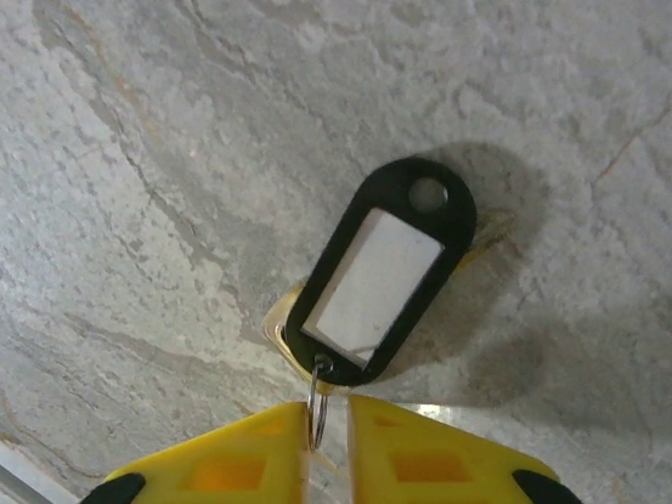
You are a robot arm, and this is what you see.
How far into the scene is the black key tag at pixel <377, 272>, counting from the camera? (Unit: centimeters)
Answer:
~8.7 cm
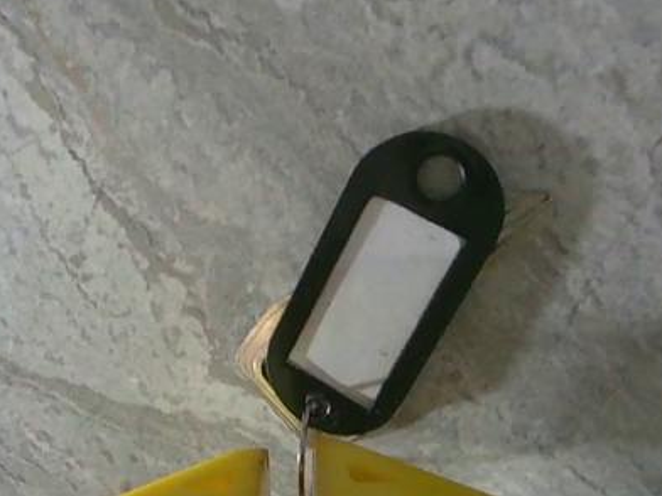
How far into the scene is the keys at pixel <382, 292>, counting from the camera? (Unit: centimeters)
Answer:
~9.9 cm
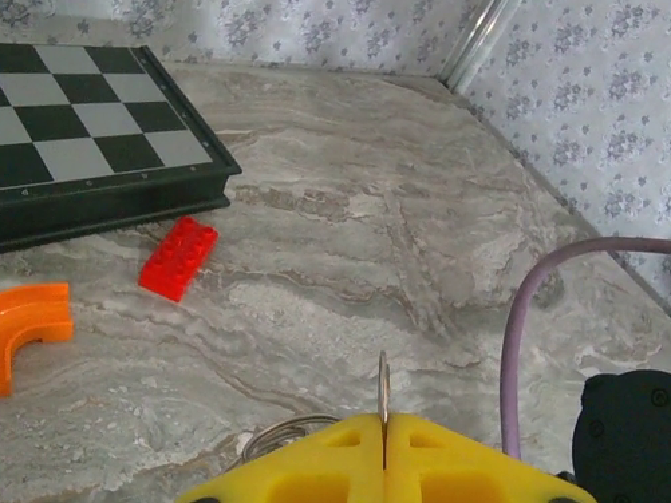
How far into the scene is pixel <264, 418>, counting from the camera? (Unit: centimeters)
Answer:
~35.2 cm
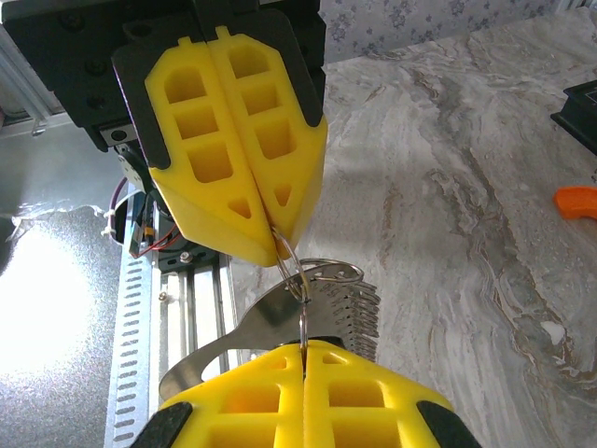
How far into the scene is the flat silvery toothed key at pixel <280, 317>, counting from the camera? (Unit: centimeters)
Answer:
~12.8 cm
